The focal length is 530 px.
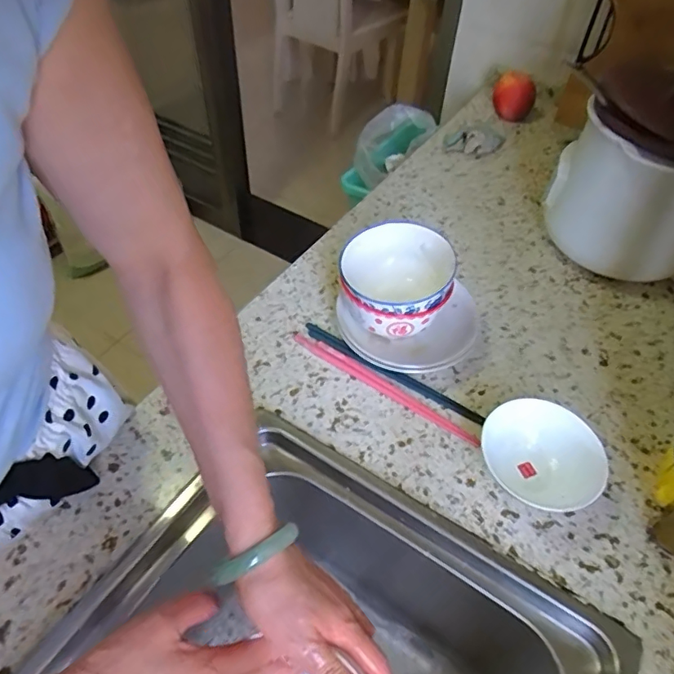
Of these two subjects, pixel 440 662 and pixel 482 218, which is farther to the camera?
pixel 482 218

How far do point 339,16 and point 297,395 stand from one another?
1948mm

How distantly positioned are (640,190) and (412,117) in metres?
0.525

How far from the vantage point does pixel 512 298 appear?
2.244 ft

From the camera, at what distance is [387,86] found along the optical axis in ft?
8.368

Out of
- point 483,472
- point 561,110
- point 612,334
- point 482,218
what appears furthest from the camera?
point 561,110

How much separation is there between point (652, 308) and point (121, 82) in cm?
67.5

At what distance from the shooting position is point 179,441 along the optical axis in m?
0.537

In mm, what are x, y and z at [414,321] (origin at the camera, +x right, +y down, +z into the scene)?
(82, -16, 557)

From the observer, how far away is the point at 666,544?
1.564 ft

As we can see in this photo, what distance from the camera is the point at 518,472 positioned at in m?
0.524

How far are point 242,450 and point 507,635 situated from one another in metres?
0.390

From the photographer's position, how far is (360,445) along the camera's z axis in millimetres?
542

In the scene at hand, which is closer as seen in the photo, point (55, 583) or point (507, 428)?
point (55, 583)

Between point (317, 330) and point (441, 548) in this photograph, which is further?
point (317, 330)

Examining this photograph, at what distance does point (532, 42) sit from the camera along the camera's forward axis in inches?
39.58

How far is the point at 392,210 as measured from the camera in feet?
2.634

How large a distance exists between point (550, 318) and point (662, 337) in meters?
0.137

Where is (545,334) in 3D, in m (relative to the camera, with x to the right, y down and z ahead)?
(0.258, -0.004, 0.652)

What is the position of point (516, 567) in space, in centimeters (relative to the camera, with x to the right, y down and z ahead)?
(15.7, 20.3, 46.3)

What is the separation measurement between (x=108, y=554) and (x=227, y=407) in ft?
0.703

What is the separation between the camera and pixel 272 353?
24.23 inches

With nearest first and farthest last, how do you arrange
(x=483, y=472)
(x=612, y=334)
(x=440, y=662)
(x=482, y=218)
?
(x=483, y=472) → (x=440, y=662) → (x=612, y=334) → (x=482, y=218)
